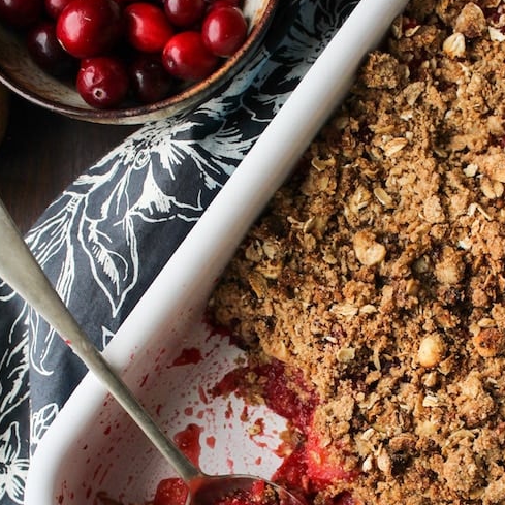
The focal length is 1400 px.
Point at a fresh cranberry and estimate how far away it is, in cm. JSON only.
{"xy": [90, 25], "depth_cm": 41.0}
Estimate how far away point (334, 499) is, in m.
0.41
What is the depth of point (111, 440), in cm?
40.2
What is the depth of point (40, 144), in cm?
45.9
